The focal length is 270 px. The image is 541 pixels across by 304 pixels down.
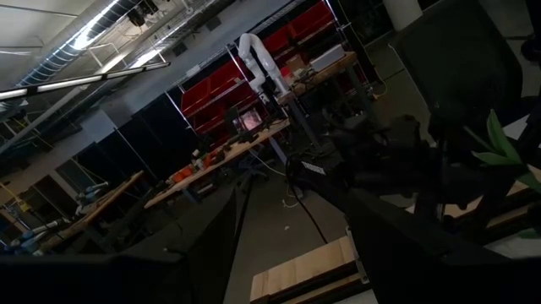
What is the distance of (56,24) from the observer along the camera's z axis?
3.260 meters

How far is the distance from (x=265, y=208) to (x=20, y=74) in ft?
11.329

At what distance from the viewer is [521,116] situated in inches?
48.49

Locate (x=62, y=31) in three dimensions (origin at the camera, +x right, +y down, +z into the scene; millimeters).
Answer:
(-2540, -1489, 3272)

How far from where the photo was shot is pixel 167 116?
4.404m

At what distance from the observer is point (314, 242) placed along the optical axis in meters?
2.109

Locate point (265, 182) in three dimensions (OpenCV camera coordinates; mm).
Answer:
(-85, 372, 3627)

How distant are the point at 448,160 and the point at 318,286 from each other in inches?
17.17

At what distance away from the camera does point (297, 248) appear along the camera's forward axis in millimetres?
2164

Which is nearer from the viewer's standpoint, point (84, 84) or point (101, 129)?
point (84, 84)

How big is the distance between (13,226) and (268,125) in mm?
3698

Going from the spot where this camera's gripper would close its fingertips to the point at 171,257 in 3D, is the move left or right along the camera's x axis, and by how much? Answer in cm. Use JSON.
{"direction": "left", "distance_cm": 3.1}

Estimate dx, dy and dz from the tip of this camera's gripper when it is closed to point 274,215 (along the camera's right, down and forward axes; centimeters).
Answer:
(1.1, 60.3, 267.7)

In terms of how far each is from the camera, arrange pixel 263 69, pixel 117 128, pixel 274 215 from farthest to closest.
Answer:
pixel 117 128 > pixel 274 215 > pixel 263 69

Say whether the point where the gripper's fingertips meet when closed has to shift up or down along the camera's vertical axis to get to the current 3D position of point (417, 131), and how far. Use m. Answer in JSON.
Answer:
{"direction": "up", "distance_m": 0.049}

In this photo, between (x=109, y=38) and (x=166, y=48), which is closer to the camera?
(x=109, y=38)

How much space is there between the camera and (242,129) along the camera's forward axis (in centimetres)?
304.2

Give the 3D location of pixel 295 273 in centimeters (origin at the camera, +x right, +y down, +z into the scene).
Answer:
(6.2, 31.5, 72.5)

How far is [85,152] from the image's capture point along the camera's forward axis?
4518 millimetres

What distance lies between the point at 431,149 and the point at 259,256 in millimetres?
2210

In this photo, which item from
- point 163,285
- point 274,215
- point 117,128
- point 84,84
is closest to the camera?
point 163,285

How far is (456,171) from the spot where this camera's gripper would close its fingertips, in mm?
304

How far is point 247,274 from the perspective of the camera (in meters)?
2.248

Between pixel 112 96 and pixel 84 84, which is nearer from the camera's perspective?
pixel 84 84

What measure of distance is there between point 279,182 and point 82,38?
9.974 ft

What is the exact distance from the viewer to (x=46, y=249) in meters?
2.843

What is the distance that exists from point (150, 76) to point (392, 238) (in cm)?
516.7
